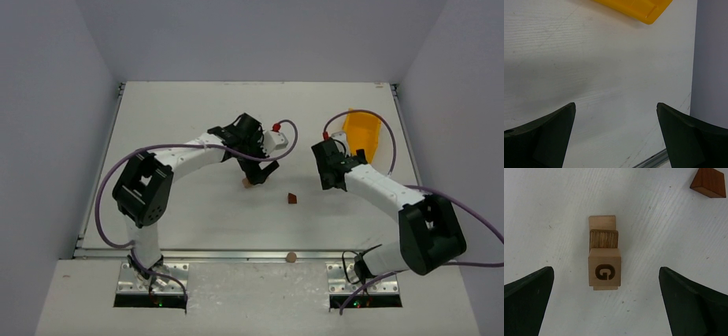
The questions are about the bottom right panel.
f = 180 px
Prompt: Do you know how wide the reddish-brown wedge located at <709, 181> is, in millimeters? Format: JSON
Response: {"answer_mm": 37}

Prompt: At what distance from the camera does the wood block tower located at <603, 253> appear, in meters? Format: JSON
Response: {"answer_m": 0.166}

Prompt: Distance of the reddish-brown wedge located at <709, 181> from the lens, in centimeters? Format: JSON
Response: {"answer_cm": 18.9}

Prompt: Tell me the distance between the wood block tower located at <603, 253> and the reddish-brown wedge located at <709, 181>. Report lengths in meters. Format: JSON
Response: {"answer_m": 0.139}

